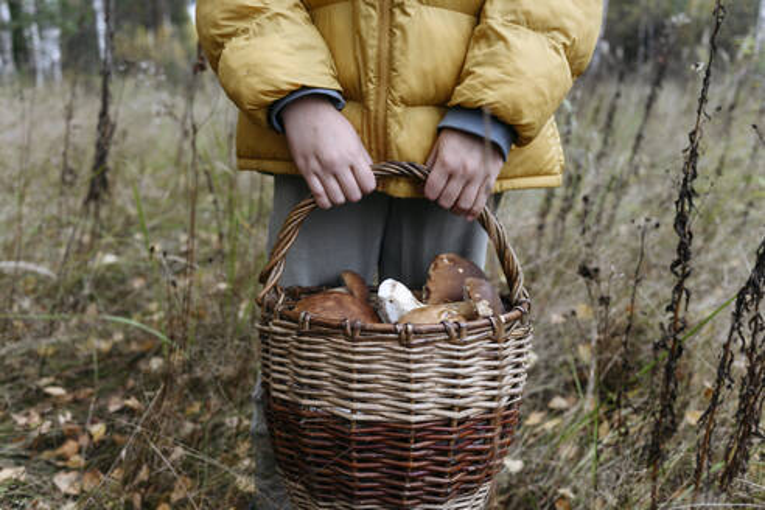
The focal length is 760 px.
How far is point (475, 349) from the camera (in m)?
0.845
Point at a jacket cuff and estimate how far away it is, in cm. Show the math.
Position in the image: (299, 95)
Opposite edges: (269, 114), (341, 94)
Apparent size = √((341 − 269)² + (114 − 94)²) = 75 px
Physical size ≈ 8.9 cm
Depth = focal length × physical size / apparent size = 760 × 8.9 / 75 = 90.2 cm
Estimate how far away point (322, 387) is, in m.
0.865
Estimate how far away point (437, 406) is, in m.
0.854
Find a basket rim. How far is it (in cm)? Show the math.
Position in the image: (391, 327)
Opposite edges: (260, 321), (527, 314)
Apparent size = √((527 − 260)² + (321 − 314)²) = 267 px
Physical size ≈ 29.3 cm
Depth = focal length × physical size / apparent size = 760 × 29.3 / 267 = 83.4 cm
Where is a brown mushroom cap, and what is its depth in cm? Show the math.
Position in the image: (338, 307)
Opposite edges: (297, 302), (378, 316)
Apparent size = √((378 − 297)² + (316 − 302)²) = 82 px
Physical size ≈ 9.9 cm
Depth = focal length × physical size / apparent size = 760 × 9.9 / 82 = 91.8 cm
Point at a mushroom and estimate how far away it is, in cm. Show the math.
Position in the image: (415, 310)
Opposite edges: (380, 300), (475, 317)
Apparent size = √((475 − 380)² + (317 − 300)²) = 97 px
Physical size ≈ 11.8 cm
Depth = focal length × physical size / apparent size = 760 × 11.8 / 97 = 92.5 cm
